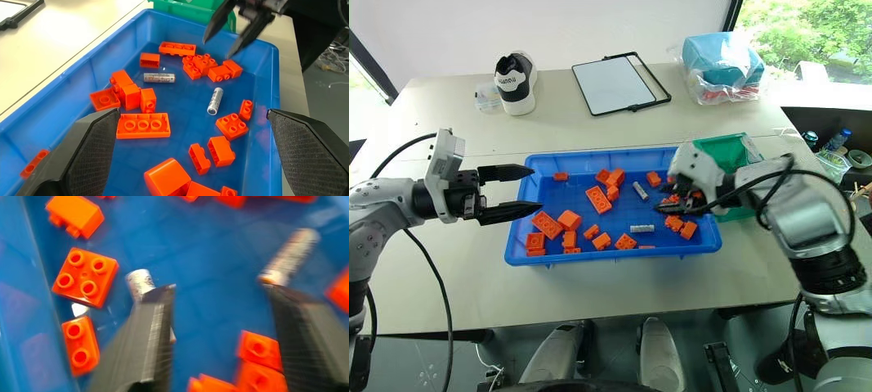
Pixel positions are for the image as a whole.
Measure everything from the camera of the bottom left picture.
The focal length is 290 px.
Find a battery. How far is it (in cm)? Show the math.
Location: (293, 257)
Edge pixels: (279, 249), (300, 264)
Apparent span = sqrt((300 - 279)^2 + (264 - 249)^2) = 26 px
Actual span: about 1.5 cm
Depth = focal length * actual span / apparent span = 290 * 1.5 / 26 = 16.7 cm
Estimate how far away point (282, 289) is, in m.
0.09
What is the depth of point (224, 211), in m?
0.19
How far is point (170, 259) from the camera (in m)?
0.18
